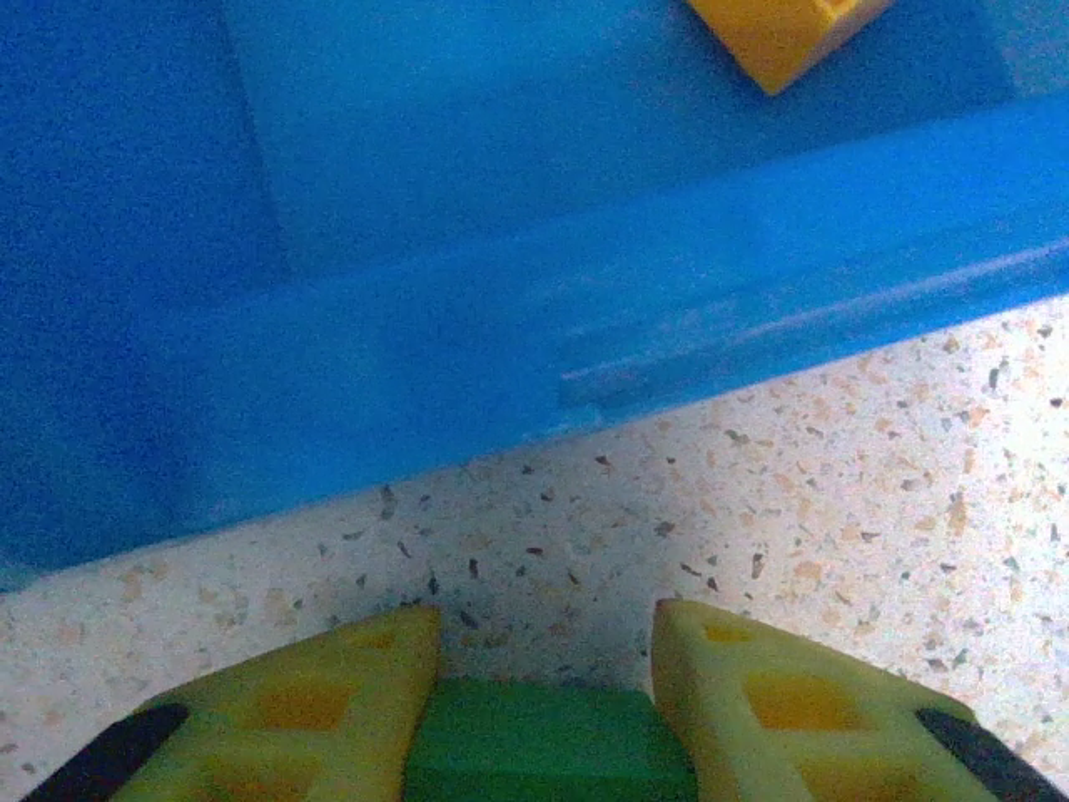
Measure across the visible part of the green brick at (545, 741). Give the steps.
Real size ≈ 3.0 cm
Endpoints: (415, 741), (677, 741)
Apparent size = 677 - 415 = 262 px
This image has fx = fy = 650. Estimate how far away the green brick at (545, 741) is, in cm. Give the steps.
Depth = focal length * real size / apparent size = 650 * 3.0 / 262 = 7.4 cm
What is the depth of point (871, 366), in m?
0.106
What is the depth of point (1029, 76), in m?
0.109
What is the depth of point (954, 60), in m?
0.110
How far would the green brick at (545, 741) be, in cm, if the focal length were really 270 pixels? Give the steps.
Depth = focal length * real size / apparent size = 270 * 3.0 / 262 = 3.1 cm
